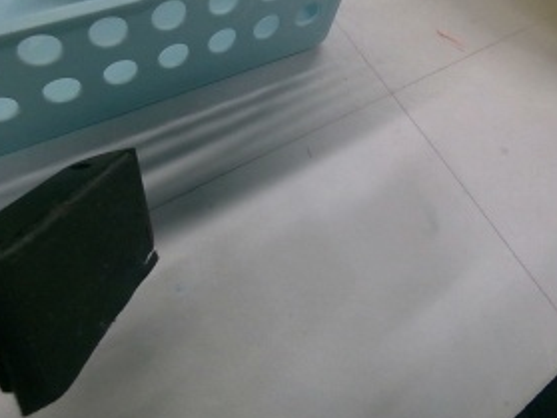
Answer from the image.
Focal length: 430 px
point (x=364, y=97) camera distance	0.155 metres
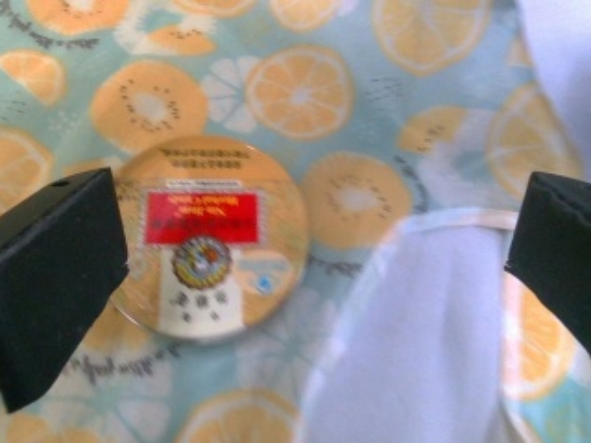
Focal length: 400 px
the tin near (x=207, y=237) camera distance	0.130 metres
